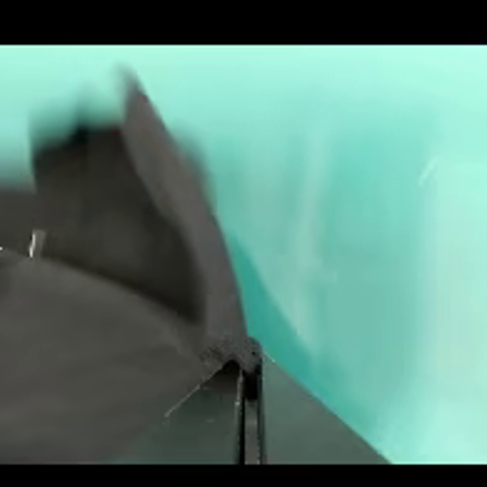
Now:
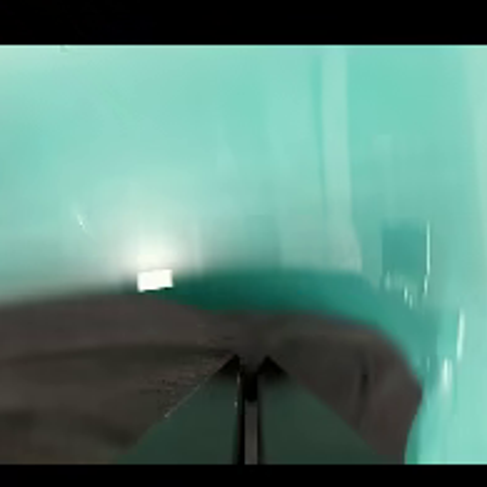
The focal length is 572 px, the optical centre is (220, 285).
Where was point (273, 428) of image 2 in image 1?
on the gripper
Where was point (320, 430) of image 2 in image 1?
on the gripper
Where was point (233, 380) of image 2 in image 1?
on the gripper
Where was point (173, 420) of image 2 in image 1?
on the gripper
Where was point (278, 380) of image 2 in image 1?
on the gripper
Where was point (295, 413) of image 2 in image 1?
on the gripper
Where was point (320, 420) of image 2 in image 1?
on the gripper
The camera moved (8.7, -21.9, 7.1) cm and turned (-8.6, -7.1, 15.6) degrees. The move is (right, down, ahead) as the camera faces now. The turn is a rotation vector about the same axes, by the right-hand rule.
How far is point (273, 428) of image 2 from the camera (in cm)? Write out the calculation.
In image 1: it moves with the camera, so can't triangulate
Depth ≈ 12.7 cm
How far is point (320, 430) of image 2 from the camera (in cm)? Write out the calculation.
In image 1: it moves with the camera, so can't triangulate
Depth ≈ 11.8 cm
